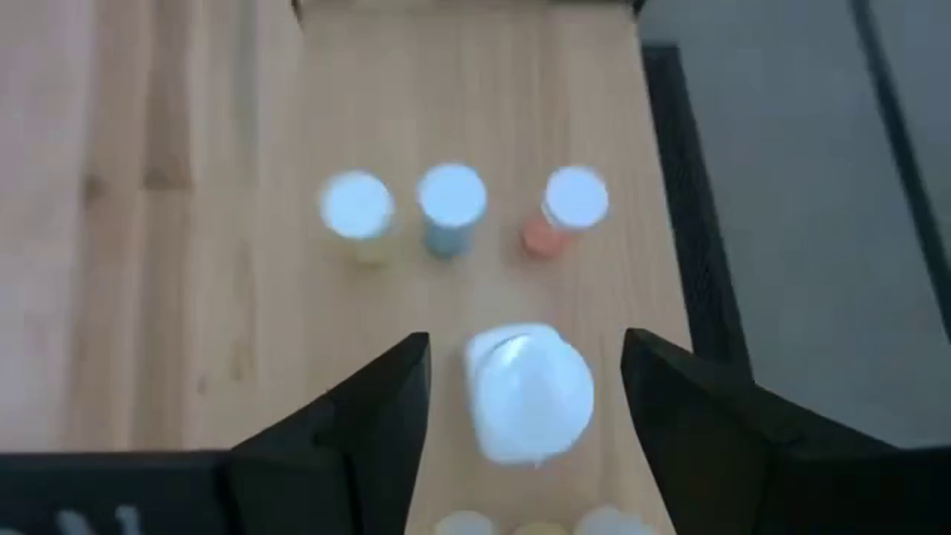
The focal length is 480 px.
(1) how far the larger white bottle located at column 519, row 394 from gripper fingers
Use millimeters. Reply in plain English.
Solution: Close to 54 mm.
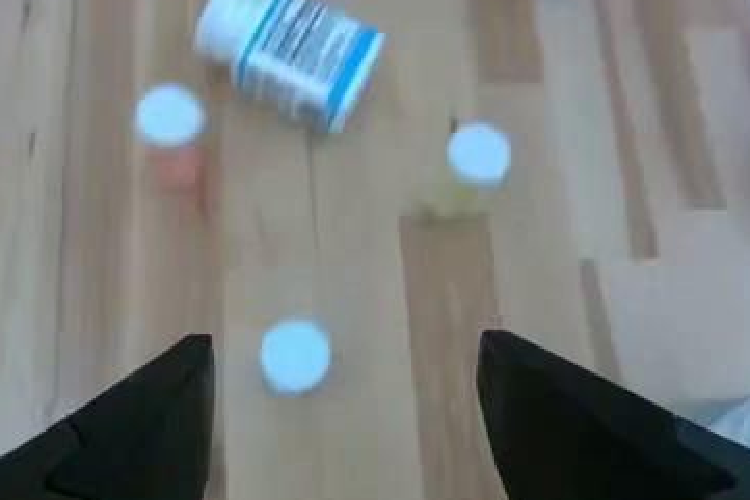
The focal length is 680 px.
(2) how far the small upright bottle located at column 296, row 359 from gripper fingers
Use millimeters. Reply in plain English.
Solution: Close to 143 mm.
